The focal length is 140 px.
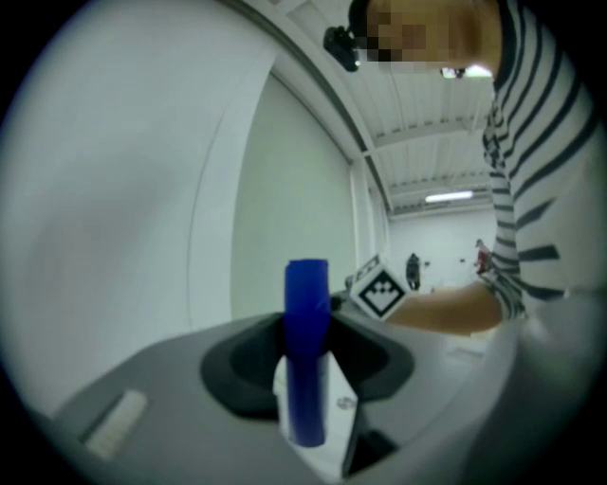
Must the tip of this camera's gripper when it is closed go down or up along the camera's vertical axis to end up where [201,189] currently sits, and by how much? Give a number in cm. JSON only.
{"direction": "up", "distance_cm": 17.0}

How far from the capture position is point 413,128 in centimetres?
128.1

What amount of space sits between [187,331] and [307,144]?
122.4cm

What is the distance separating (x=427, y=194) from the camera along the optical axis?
2762 mm

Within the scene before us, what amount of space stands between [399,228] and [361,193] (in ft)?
9.84

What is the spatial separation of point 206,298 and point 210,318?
4.6 centimetres

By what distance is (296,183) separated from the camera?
80.3cm

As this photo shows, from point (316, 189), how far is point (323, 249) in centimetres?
43.0

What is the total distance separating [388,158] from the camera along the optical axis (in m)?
1.94

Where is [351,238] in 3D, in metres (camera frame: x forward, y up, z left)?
(1.500, 0.042, -0.504)

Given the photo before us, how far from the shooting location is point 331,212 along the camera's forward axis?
1.15m

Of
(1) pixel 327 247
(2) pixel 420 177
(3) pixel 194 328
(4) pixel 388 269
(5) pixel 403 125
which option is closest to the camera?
(4) pixel 388 269

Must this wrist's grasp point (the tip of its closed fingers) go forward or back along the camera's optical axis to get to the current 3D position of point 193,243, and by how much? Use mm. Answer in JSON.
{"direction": "forward", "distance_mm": 140}

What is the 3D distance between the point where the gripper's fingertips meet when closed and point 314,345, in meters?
0.03

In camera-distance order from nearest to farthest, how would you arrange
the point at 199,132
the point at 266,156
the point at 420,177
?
the point at 199,132, the point at 266,156, the point at 420,177

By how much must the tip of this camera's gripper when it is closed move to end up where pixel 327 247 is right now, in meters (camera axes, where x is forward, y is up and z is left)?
(0.926, 0.012, -0.160)

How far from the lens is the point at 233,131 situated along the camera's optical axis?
12.92 inches

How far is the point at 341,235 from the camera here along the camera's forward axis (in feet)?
4.22

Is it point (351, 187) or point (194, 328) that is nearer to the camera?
point (194, 328)

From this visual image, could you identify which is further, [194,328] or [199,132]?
[199,132]

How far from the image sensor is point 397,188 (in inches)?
107.65

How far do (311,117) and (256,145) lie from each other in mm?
915

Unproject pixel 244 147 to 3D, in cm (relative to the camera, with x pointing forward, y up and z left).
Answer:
(35.5, 27.8, 17.6)

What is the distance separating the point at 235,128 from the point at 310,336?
51.5cm

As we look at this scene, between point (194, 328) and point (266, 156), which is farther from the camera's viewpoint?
point (266, 156)

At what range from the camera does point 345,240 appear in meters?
1.35

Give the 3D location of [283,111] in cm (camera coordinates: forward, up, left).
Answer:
(76.4, 89.0, 14.6)
